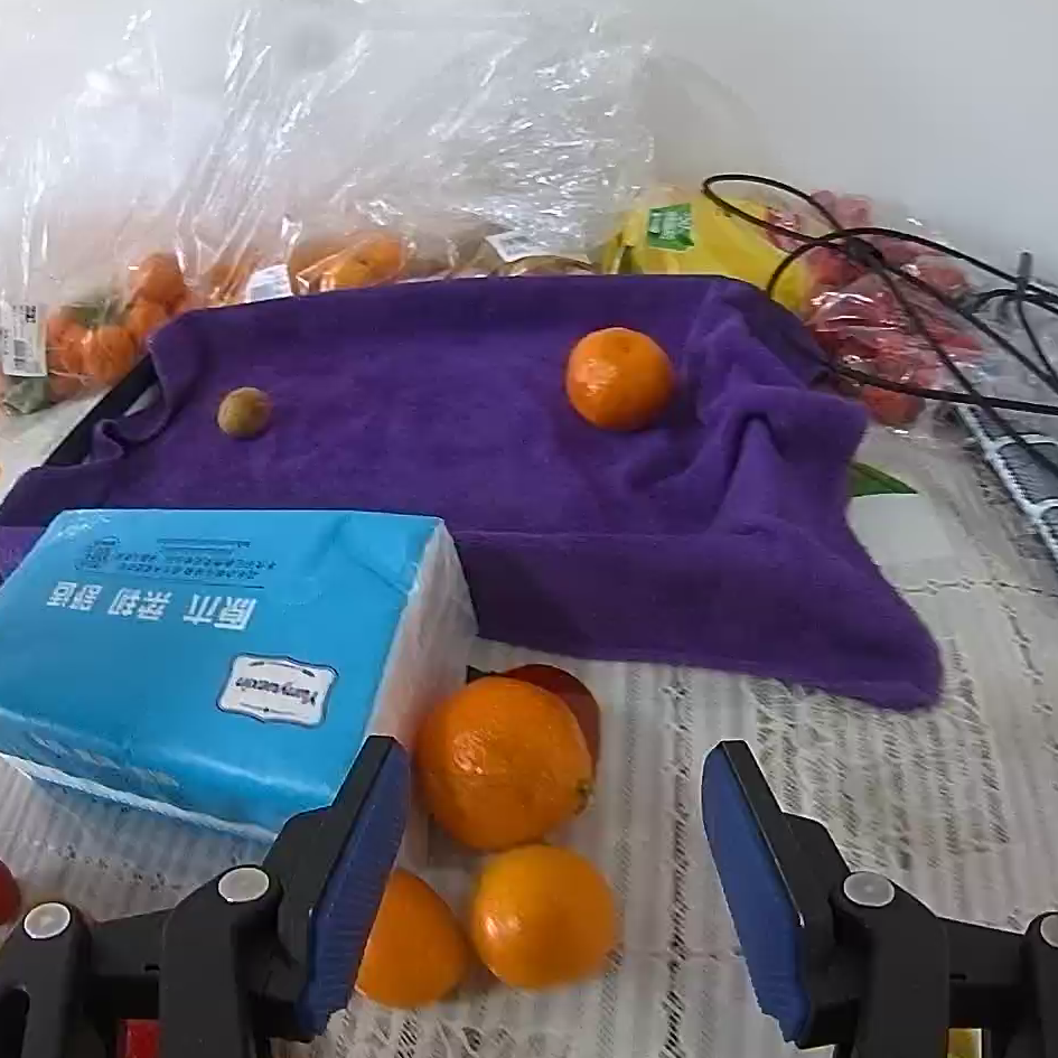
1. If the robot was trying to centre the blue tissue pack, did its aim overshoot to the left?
no
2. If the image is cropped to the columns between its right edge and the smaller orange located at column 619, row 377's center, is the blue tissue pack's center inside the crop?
no
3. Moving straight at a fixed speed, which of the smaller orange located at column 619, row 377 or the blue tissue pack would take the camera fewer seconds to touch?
the blue tissue pack
